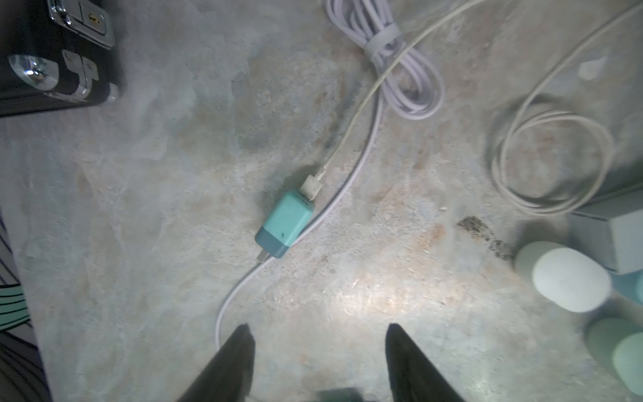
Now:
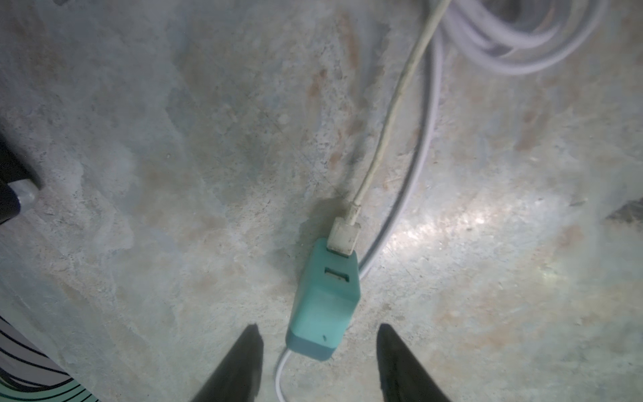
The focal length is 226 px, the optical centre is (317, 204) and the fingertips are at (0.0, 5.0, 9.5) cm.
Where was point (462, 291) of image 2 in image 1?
[375, 257]
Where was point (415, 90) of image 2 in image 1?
[367, 119]
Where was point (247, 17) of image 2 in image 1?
[295, 54]
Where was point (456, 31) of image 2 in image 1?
[388, 97]
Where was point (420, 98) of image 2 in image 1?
[369, 124]
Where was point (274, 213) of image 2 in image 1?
[271, 165]
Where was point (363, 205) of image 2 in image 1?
[328, 174]
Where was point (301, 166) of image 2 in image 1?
[298, 140]
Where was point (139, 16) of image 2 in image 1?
[240, 32]
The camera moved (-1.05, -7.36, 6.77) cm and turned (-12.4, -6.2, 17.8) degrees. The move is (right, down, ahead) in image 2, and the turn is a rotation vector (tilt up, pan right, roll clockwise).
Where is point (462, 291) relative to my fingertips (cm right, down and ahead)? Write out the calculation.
Same point in image 1: (375, 257)
Lens distortion: small
With the camera's turn undone = (375, 257) rotated by (12.4, 6.2, -17.8) degrees = (407, 185)
Parallax in y = 185 - 291 = -106 px
Pixels from centre = 185 - 204 = -19 px
Depth = (focal length · move down - pixels from centre · move ahead) / parallax = (226 · (-7.36) - (-19) · 6.77) / (-106) = (-1663.36 - (-128.63)) / (-106) = -1534.73 / (-106) = 14.5 cm
Right of the camera ≈ 9.4 cm
Down from the camera ≈ 5.2 cm
Offset = (right, down, depth) - fingertips = (9.4, 5.2, 14.5) - (0.0, 5.0, 9.5) = (9.4, 0.2, 5.0) cm
Between the fingers? no
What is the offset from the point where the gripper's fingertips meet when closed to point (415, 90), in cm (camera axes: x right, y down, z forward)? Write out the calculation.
Same point in image 1: (367, 119)
Lens distortion: small
With the camera's turn undone = (367, 119) rotated by (12.4, 6.2, -17.8) degrees = (360, 37)
Parallax in x = 360 - 415 = -55 px
Pixels from centre = 360 - 317 = 43 px
Depth = (focal length · move right - pixels from centre · move ahead) / parallax = (226 · (-1.05) - 43 · 6.77) / (-55) = (-237.3 - 291.11) / (-55) = -528.41 / (-55) = 9.6 cm
Right of the camera ≈ 4.2 cm
Down from the camera ≈ -4.6 cm
Offset = (right, down, depth) - fingertips = (4.2, -4.6, 9.6) - (0.0, 5.0, 9.5) = (4.2, -9.6, 0.1) cm
Between the fingers? no
